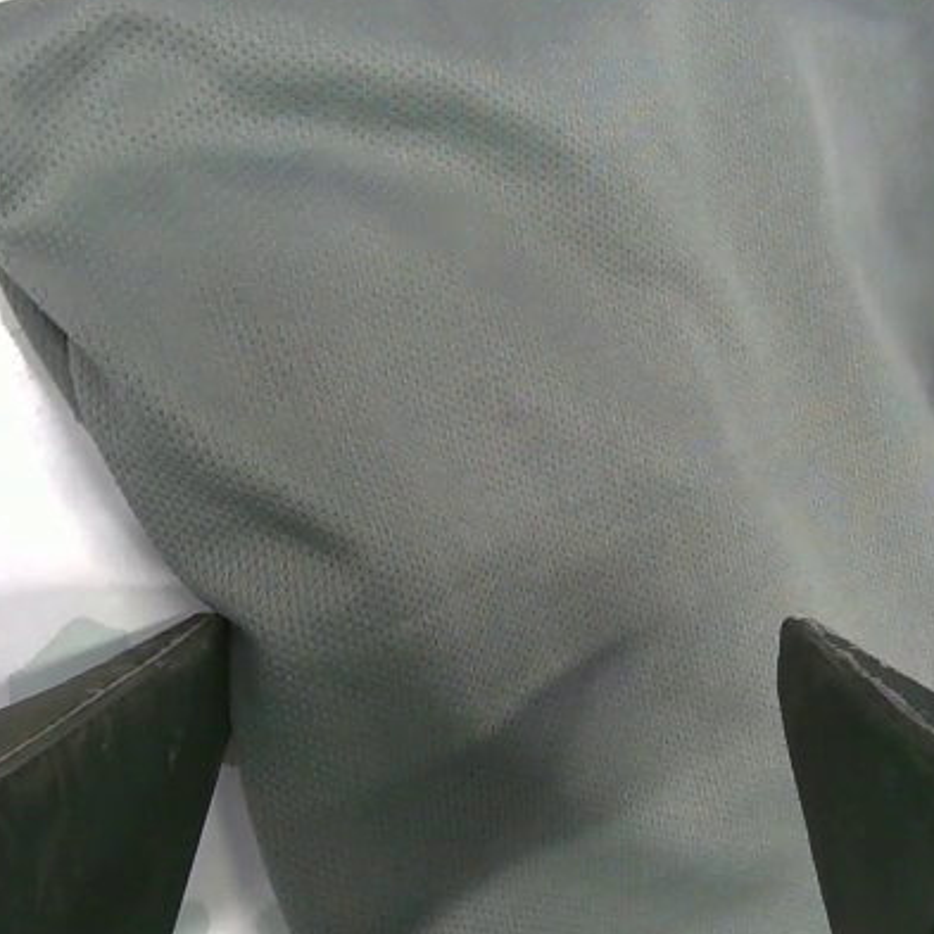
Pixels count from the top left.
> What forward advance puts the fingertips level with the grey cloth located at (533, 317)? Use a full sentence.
Only counting the approach direction, the grey cloth located at (533, 317) is forward of the fingertip plane by 4.7 centimeters.
